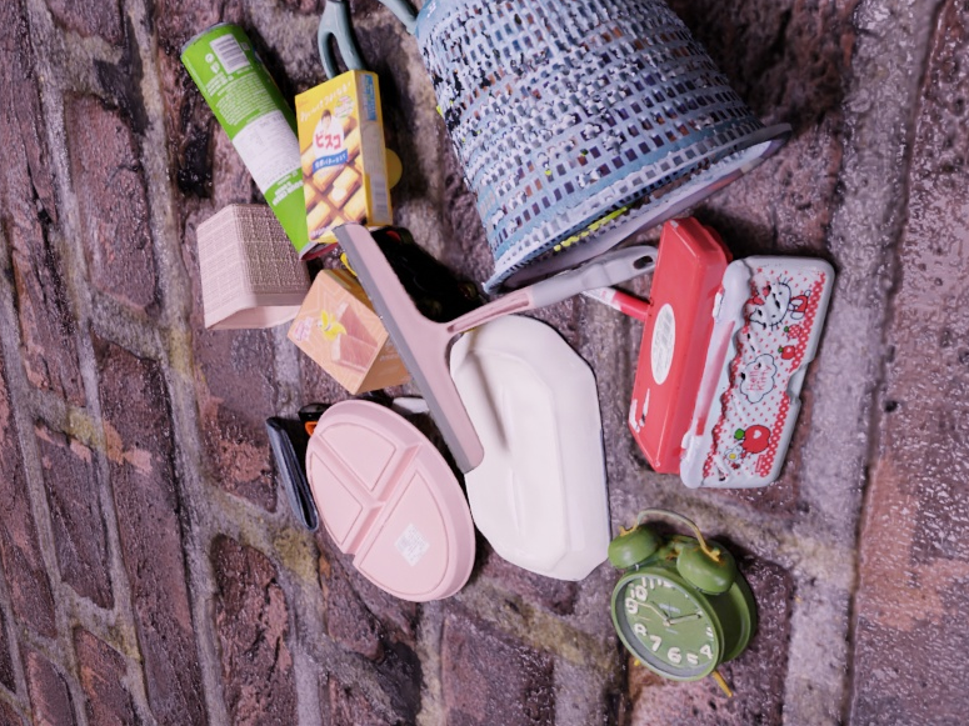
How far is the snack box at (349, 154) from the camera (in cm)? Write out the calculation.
Opposite edges: (348, 70), (364, 225)
True span ~ 14.0 cm
Span in pixels = sqrt((364 - 348)**2 + (225 - 70)**2) = 156 px
Focal length ~ 1150 px
Depth = focal length * true span / span in pixels = 1150 * 14.0 / 156 = 103.2 cm
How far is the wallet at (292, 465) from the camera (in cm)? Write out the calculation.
Opposite edges: (287, 417), (308, 530)
True span ~ 12.8 cm
Span in pixels = sqrt((308 - 287)**2 + (530 - 417)**2) = 115 px
Depth = focal length * true span / span in pixels = 1150 * 12.8 / 115 = 128.0 cm
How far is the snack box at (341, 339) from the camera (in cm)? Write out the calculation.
Opposite edges: (321, 269), (390, 388)
True span ~ 12.9 cm
Span in pixels = sqrt((390 - 321)**2 + (388 - 269)**2) = 138 px
Depth = focal length * true span / span in pixels = 1150 * 12.9 / 138 = 107.5 cm
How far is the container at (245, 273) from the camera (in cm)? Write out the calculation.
Opposite edges: (253, 203), (253, 328)
True span ~ 12.7 cm
Span in pixels = 328 - 203 = 125 px
Depth = focal length * true span / span in pixels = 1150 * 12.7 / 125 = 116.8 cm
